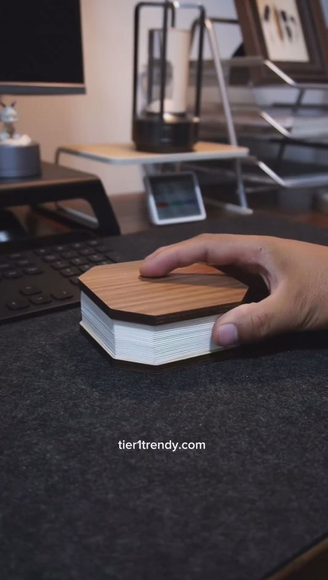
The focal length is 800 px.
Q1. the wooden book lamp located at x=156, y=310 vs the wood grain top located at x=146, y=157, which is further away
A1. the wood grain top

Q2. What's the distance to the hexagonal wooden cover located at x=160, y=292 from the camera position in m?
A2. 0.557 metres

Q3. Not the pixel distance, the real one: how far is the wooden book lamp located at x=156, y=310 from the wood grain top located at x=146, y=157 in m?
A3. 0.395 metres

